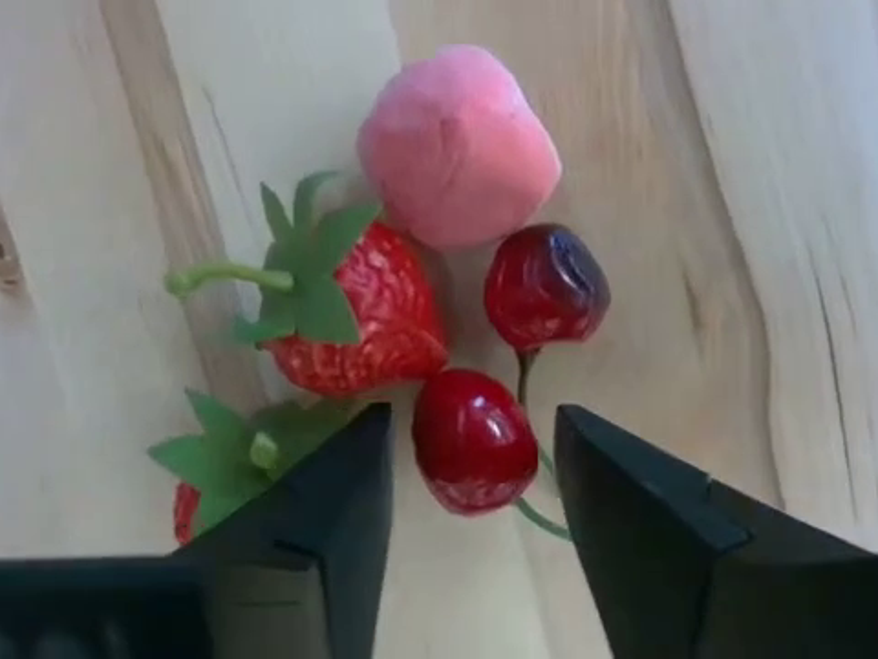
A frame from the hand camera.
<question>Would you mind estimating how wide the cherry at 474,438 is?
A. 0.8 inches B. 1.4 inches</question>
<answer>A</answer>
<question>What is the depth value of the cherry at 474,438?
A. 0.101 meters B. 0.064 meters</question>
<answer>A</answer>
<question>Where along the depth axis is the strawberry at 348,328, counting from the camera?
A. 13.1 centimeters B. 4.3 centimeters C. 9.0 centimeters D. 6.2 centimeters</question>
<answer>C</answer>
